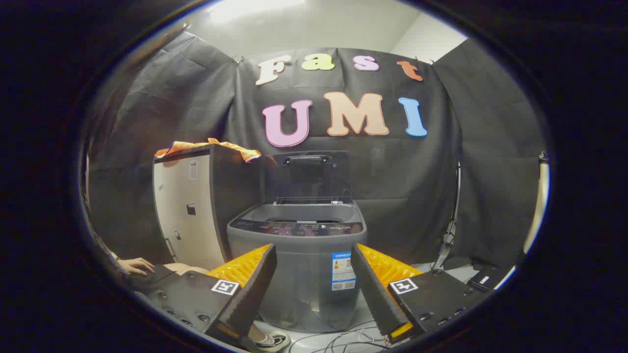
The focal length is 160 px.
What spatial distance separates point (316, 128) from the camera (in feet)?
2.596

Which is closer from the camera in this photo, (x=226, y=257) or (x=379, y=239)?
(x=226, y=257)

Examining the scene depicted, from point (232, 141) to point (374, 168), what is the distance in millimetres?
842

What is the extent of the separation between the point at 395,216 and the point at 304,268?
2.114 ft

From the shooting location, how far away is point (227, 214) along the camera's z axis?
0.428 m

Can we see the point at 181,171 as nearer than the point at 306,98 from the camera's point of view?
Yes

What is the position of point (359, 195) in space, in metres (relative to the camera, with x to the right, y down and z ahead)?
(0.217, 0.075, 0.816)

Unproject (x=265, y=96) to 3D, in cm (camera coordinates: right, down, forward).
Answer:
(-32.9, -61.4, 82.7)

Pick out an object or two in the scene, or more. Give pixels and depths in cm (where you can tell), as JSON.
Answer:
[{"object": "grey top-loading washing machine", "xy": [298, 264], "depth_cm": 34.8}, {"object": "shoe", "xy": [272, 340]}, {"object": "orange garment", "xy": [248, 155], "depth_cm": 52.7}, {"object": "tall cabinet", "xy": [189, 211], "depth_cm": 37.8}]

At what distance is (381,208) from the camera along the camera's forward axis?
2.632 ft

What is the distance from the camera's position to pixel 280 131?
840mm

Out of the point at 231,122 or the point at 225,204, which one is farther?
the point at 231,122

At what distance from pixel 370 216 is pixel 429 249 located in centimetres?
58.4

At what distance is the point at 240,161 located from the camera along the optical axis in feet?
1.653

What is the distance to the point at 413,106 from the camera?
0.728 m

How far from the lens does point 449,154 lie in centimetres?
72.2

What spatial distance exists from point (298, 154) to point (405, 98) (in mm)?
758

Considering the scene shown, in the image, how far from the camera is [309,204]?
1.945ft
